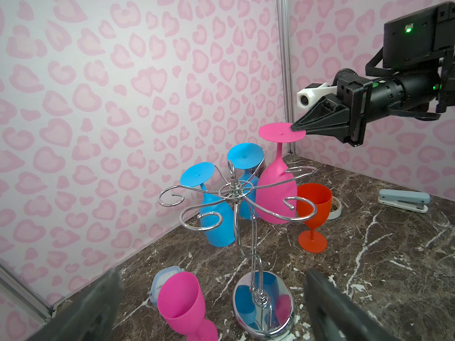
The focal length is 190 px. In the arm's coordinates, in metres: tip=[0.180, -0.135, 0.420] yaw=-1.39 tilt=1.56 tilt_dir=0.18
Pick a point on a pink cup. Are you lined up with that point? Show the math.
Pink cup: at (182, 304)
Where the gripper would land if lowered vertically: below the image
Error right in the image: about -0.134 m
Error up in the image: about 0.174 m
Image right, in the arm's axes = (cos(yaw), sin(yaw)) = (cos(-1.39), sin(-1.39)) = (0.180, -0.984)
Image up, in the arm's axes = (-sin(yaw), cos(yaw)) = (0.984, 0.180)
Move = error right * image right + error up * image up = -0.134 * (0.180, -0.984) + 0.174 * (0.984, 0.180) = (0.147, 0.163) m
Goal = tip + move = (0.180, -0.135) + (0.147, 0.163) = (0.327, 0.028) m
Length of the move = sqrt(0.147^2 + 0.163^2) = 0.219 m
Lined up (within 0.02 m)? 0.219 >= 0.02, so no
